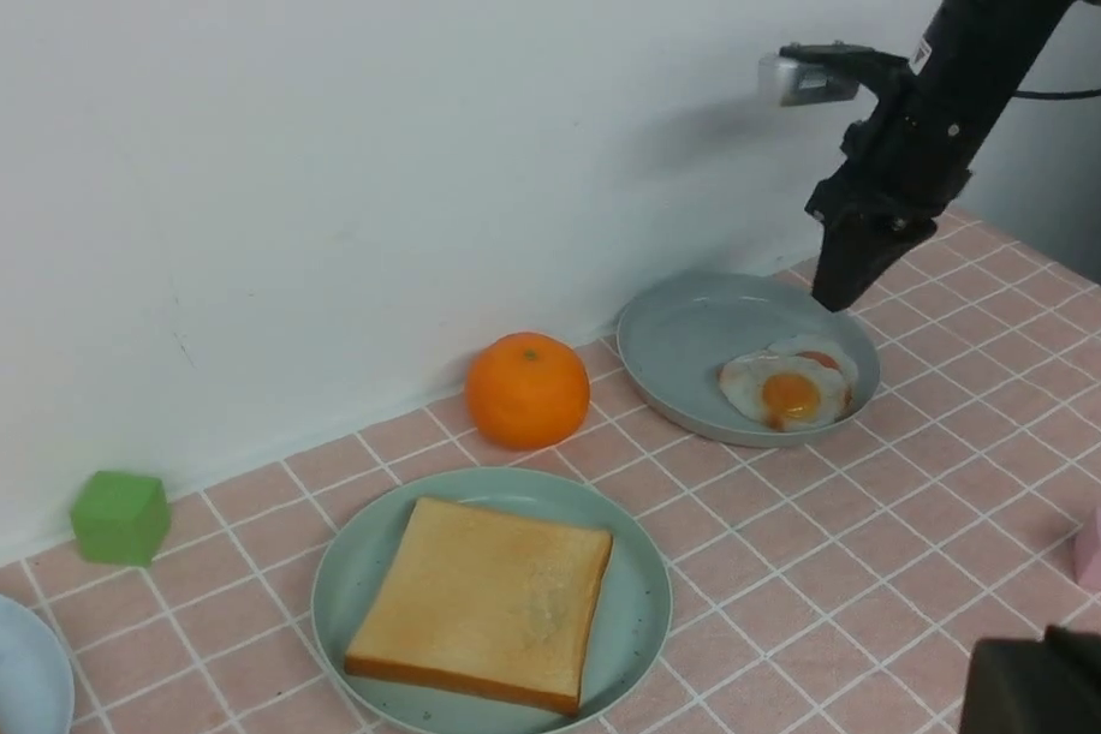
In reality, the toast slice at (475,628) is four inches wide.
From the image, the width of the green block at (117,514) is estimated at two inches.
Measured in 3D, the distance from the toast slice at (475,628) to the plate at (453,718) is two inches.
